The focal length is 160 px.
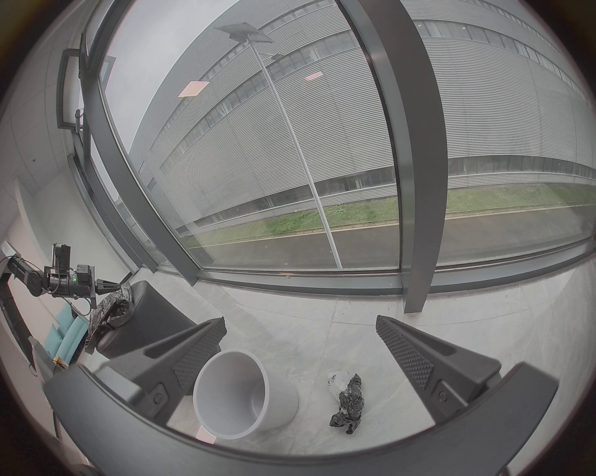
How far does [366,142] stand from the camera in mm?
356

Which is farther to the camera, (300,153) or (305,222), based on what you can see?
(305,222)

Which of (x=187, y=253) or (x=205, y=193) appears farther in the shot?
(x=187, y=253)

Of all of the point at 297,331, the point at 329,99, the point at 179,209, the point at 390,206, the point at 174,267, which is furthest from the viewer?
the point at 174,267

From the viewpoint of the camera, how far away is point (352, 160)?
0.398m

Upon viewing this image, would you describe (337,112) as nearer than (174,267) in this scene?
Yes

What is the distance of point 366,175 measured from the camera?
1.345ft

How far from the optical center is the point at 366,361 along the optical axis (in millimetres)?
405

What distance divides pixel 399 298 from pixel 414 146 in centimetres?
52.4

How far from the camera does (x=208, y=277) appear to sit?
3.582ft

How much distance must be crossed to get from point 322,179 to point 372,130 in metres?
0.195

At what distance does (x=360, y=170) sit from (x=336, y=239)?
26.2cm

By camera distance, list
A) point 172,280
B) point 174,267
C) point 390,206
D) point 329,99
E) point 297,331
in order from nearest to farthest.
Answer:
point 329,99, point 390,206, point 297,331, point 174,267, point 172,280

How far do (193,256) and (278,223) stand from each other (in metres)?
0.938

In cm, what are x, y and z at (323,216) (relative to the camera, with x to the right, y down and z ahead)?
(8.8, -7.6, 54.5)

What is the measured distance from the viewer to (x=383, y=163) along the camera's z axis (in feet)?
1.217

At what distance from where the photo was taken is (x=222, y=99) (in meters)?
0.384

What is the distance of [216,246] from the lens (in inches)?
36.26

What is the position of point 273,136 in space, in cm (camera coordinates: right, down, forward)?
(-7.2, -30.1, 42.6)

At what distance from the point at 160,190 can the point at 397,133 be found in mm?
1184

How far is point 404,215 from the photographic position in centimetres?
37.2

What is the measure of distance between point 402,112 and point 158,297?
825mm

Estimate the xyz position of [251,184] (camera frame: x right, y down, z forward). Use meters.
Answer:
(-0.166, -0.197, 0.558)
